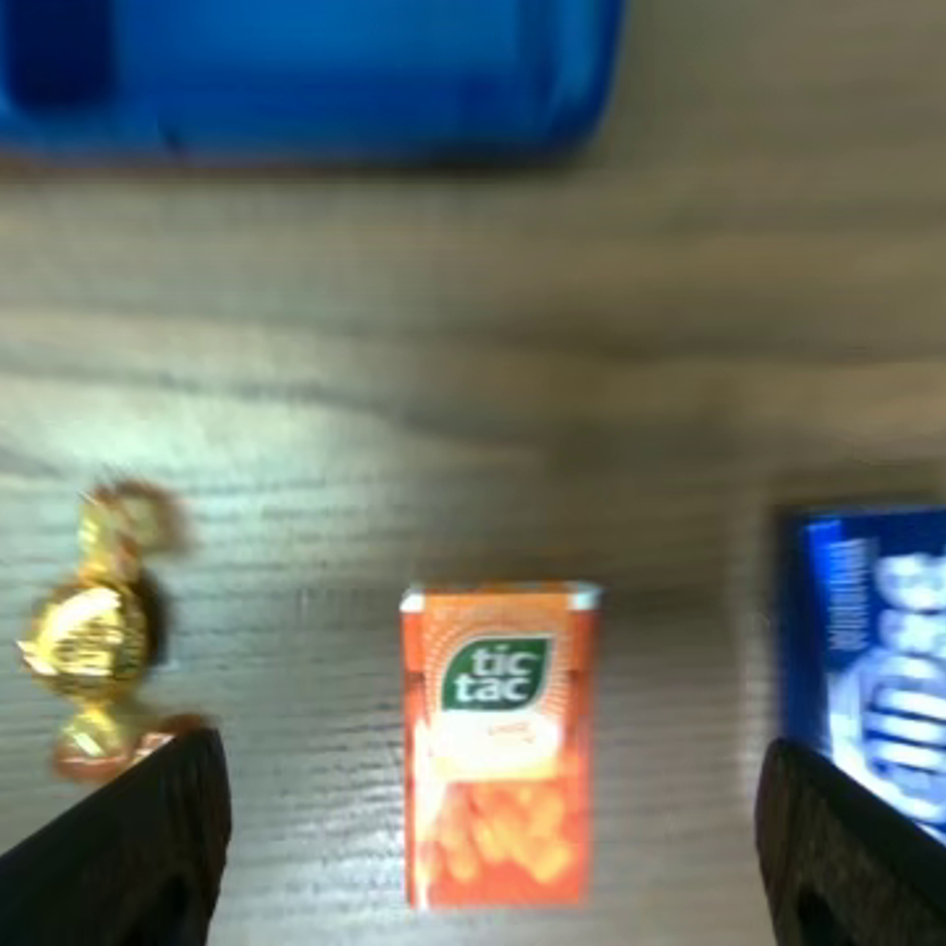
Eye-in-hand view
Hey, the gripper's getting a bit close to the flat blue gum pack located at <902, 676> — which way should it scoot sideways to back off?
left
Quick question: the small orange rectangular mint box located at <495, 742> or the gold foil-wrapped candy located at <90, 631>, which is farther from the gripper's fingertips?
gold foil-wrapped candy
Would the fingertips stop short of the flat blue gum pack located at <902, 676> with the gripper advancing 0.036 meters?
Yes
